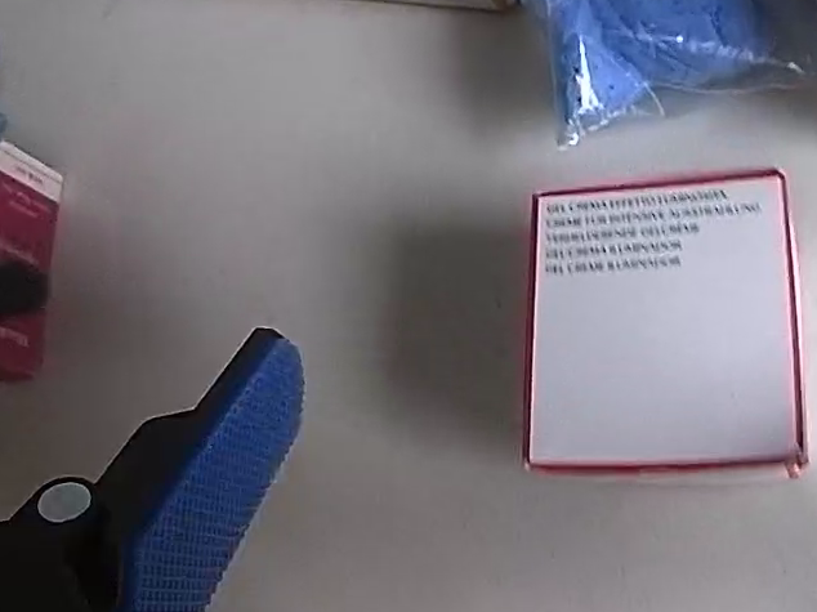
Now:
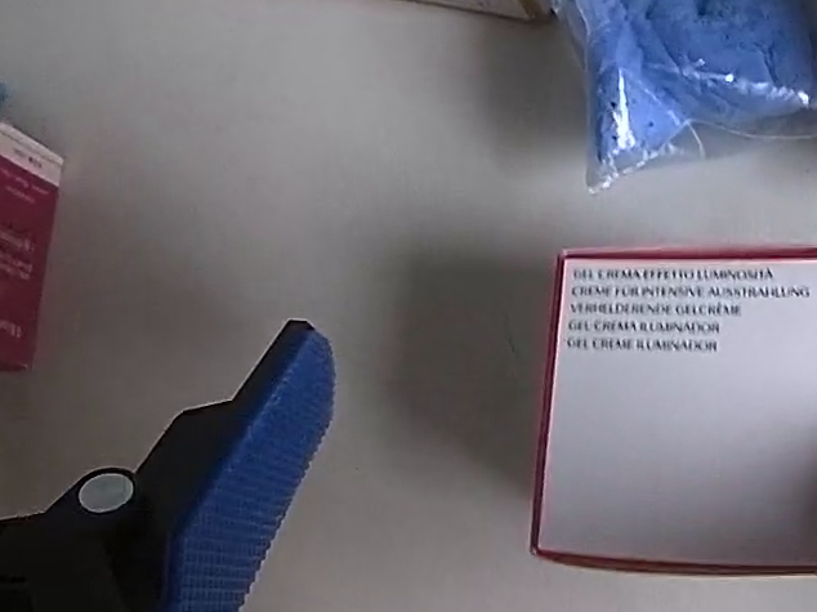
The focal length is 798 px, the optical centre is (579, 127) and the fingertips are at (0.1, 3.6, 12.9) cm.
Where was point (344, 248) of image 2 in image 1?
[334, 230]
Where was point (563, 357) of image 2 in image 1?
[542, 284]
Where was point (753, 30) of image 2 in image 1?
out of view
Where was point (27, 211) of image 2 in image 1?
[30, 226]
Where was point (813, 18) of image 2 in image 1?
out of view
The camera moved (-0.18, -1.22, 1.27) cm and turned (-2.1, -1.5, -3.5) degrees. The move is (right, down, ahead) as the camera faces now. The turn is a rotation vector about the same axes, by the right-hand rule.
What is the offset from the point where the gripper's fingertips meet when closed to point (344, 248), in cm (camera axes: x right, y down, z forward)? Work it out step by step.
In image 1: (334, 230)
Lens distortion: small
With the camera's turn undone = (334, 230) rotated by (2.1, 1.5, 3.5) degrees = (353, 185)
Shift in y = 185 - 248 = -63 px
Pixels from centre = 185 - 127 = 58 px
Depth = (focal length × move down - pixels from centre × move ahead) / shift = (798 × (-1.22) - 58 × 1.27) / (-63) = (-973.56 - 73.66) / (-63) = -1047.22 / (-63) = 16.6 cm
Right of the camera ≈ -5.1 cm
Down from the camera ≈ 2.6 cm
Offset = (right, down, depth) - fingertips = (-5.1, 2.6, 16.6) - (0.1, 3.6, 12.9) = (-5.2, -1.0, 3.7) cm
If I closed now, would that point be between the fingertips? no
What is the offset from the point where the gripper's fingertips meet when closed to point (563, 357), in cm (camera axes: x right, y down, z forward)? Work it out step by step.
In image 1: (542, 284)
Lens distortion: small
With the camera's turn undone = (542, 284) rotated by (2.1, 1.5, 3.5) degrees = (555, 252)
Shift in y = 252 - 357 = -105 px
Pixels from centre = 252 - 127 = 125 px
Depth = (focal length × move down - pixels from centre × move ahead) / shift = (798 × (-1.22) - 125 × 1.27) / (-105) = (-973.56 - 158.75) / (-105) = -1132.31 / (-105) = 10.8 cm
Right of the camera = (x - centre x) × depth / focal length = (563 - 579) × 10.8 / 798 = -0.2 cm
Down from the camera = (y - centre y) × depth / focal length = (357 - 127) × 10.8 / 798 = 3.1 cm
Offset = (right, down, depth) - fingertips = (-0.2, 3.1, 10.8) - (0.1, 3.6, 12.9) = (-0.3, -0.5, -2.1) cm
If I closed now, would that point be between the fingertips? yes
